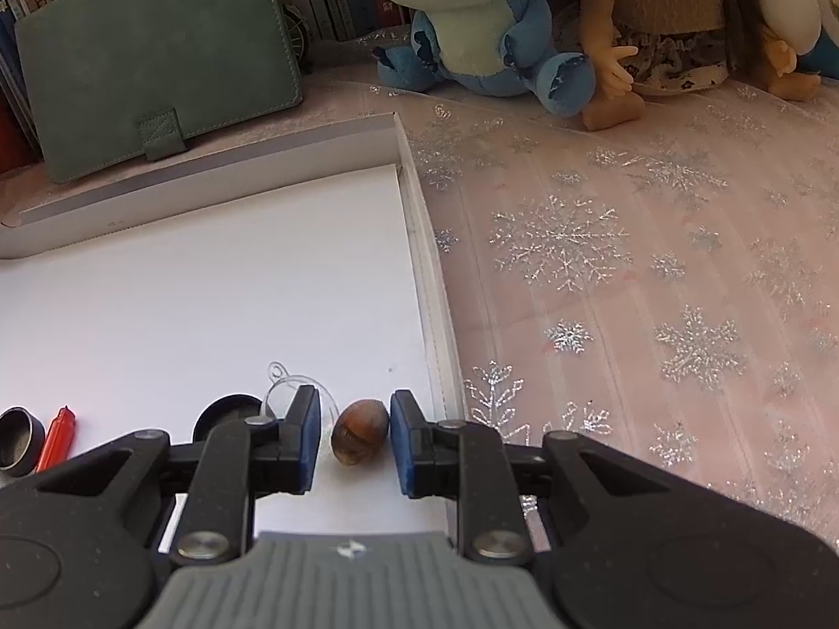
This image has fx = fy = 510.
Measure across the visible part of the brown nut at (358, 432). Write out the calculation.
Physical size ≈ 2.3 cm
Endpoints: (357, 465), (361, 399)
Size in the image = √((361 - 357)² + (465 - 399)²) = 66 px
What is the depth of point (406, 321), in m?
0.202
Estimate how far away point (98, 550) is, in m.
0.051
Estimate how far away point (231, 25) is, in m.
0.312
